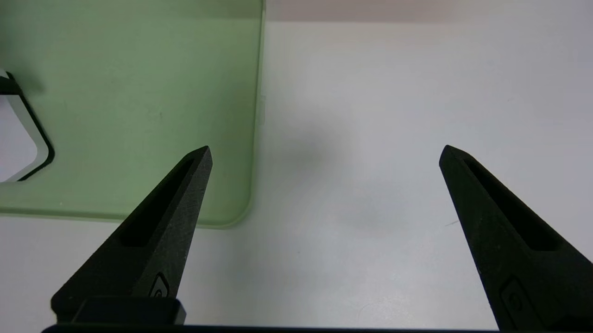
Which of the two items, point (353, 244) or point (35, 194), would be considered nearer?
point (353, 244)

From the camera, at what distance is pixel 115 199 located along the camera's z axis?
0.32 m

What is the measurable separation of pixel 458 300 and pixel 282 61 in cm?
29.6

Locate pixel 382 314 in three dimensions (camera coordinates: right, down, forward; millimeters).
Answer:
(80, 140, 286)

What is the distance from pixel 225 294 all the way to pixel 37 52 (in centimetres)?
34.5

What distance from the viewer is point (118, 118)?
1.065 feet

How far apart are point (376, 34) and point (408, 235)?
8.35 inches

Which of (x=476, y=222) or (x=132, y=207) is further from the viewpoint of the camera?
(x=132, y=207)

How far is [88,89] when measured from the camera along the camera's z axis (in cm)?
33.1

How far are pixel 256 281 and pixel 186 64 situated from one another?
0.24 m

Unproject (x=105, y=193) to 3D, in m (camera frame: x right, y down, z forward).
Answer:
(-0.205, 0.027, 0.316)

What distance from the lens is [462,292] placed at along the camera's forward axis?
283mm

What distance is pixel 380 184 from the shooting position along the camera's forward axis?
0.30m

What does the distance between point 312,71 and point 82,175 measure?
270 mm

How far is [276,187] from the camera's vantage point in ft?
1.01

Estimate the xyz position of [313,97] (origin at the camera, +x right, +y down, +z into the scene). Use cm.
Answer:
(1.6, -7.4, 31.5)

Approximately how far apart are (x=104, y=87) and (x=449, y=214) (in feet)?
1.27

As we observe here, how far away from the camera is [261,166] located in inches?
12.22

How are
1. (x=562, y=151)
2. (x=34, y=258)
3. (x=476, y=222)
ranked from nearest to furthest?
(x=476, y=222) → (x=562, y=151) → (x=34, y=258)

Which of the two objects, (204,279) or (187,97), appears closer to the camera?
(204,279)

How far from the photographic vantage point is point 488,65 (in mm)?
308

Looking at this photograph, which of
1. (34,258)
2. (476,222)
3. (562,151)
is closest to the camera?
(476,222)

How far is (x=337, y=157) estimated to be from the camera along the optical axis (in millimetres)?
306
